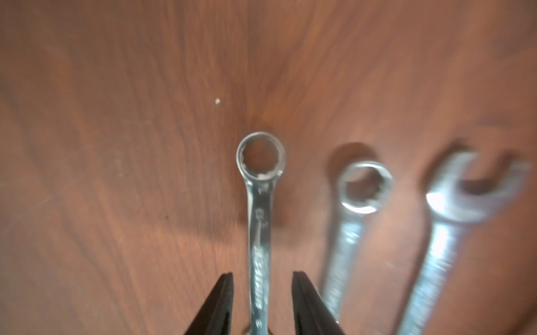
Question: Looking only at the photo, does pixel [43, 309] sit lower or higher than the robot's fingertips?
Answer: In the photo, pixel [43, 309] appears lower than the robot's fingertips.

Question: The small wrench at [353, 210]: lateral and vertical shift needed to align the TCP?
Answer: To aim the arm at the small wrench at [353, 210], jog it 1.7 inches right and 1.2 inches up.

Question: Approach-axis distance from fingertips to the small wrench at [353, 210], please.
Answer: The approach depth from the fingertips to the small wrench at [353, 210] is about 0.4 inches.

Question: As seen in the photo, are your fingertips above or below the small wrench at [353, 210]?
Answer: In the photo, the fingertips are below the small wrench at [353, 210].

